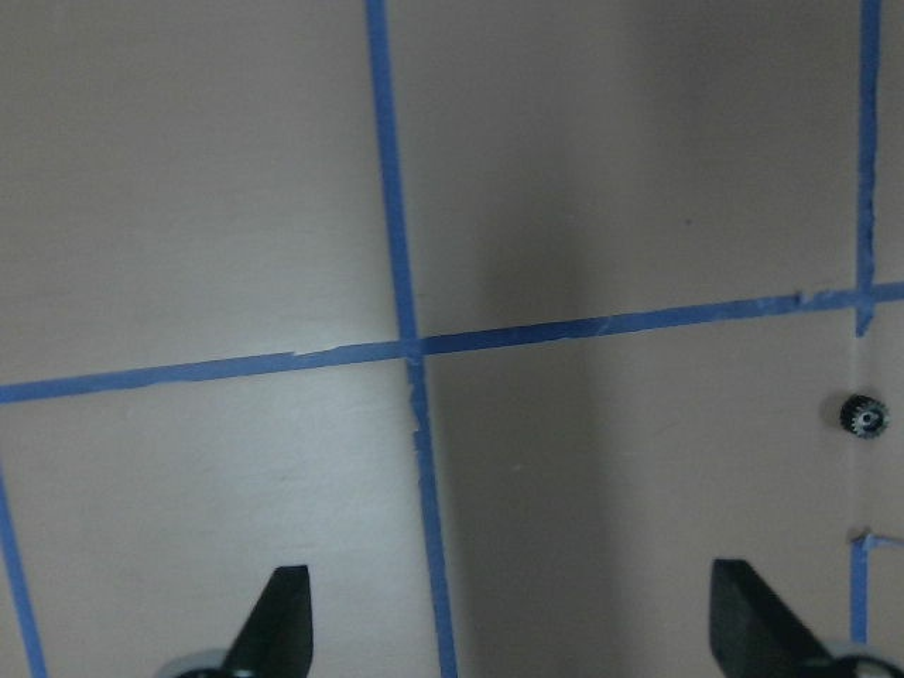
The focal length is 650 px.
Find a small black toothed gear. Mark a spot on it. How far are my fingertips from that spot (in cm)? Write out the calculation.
Where the fingertips would meet: at (506, 576), depth ≈ 16.0 cm
Small black toothed gear: at (865, 415), depth ≈ 35.8 cm
Forward = object depth − fingertip depth = 35.8 − 16.0 = 19.8 cm
Right of the fingertips ≈ 21.2 cm
Down from the fingertips ≈ -1.7 cm
Total distance = √(forward² + right² + down²) = √(19.8² + 21.2² + (-1.7)²) = 29.1 cm
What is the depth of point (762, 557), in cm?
37.7
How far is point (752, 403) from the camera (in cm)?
36.1
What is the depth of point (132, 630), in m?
0.38
